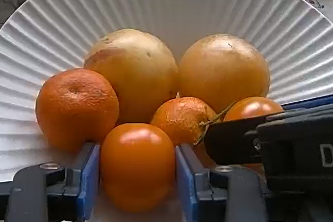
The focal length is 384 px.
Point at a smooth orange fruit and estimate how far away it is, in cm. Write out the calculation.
Location: (136, 166)
Edge pixels: (137, 123), (137, 212)
Apparent size = 212 - 123 = 89 px
Actual size: about 3.7 cm
Depth = focal length * actual size / apparent size = 384 * 3.7 / 89 = 16.0 cm
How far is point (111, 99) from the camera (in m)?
0.167
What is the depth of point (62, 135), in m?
0.161
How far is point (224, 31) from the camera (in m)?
0.243
